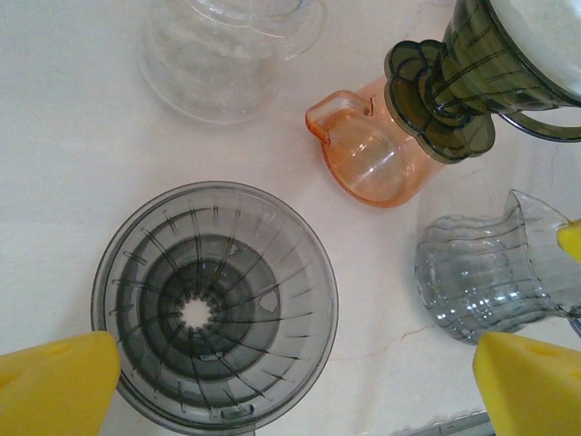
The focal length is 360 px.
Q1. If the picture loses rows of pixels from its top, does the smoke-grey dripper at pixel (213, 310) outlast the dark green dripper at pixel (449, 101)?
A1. yes

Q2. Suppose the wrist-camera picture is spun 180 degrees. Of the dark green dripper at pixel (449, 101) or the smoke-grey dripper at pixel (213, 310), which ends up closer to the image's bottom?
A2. the dark green dripper

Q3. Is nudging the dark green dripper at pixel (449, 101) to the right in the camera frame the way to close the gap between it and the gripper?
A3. no

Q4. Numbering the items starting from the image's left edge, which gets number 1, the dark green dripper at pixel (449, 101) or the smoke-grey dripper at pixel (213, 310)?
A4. the smoke-grey dripper

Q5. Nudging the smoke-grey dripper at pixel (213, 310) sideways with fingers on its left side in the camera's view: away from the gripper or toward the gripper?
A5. toward the gripper

